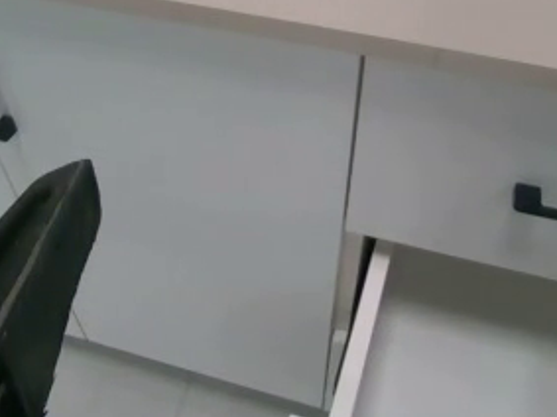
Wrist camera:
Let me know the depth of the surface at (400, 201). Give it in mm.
Around 536 mm.
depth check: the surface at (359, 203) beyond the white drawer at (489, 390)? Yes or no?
No.
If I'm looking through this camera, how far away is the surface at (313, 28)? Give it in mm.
Around 427 mm.
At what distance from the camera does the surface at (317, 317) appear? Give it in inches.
Around 28.2 in.
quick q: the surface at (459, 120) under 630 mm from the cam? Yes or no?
Yes.
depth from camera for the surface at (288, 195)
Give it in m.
Around 0.571 m.
